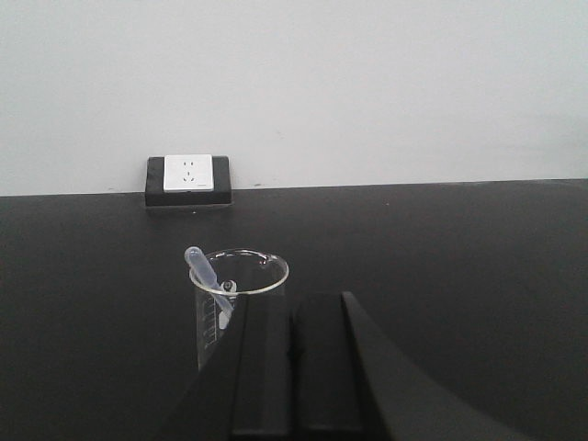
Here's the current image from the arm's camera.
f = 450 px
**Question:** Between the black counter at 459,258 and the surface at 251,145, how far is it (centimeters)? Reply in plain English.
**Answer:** Measured in 3D, the distance from the surface at 251,145 to the black counter at 459,258 is 44.5 centimeters.

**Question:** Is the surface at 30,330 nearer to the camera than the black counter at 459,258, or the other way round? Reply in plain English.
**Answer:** Out of the black counter at 459,258 and the surface at 30,330, closest to the camera is the surface at 30,330.

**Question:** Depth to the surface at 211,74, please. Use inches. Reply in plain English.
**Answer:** Along the camera's viewing axis, the surface at 211,74 is 32.2 inches out.

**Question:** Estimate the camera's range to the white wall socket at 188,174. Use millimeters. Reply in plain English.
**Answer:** Measured from the camera, the white wall socket at 188,174 is 819 millimeters away.

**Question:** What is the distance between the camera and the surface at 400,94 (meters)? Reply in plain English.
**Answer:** The depth of the surface at 400,94 is 0.892 meters.

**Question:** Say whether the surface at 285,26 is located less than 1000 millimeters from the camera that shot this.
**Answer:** yes

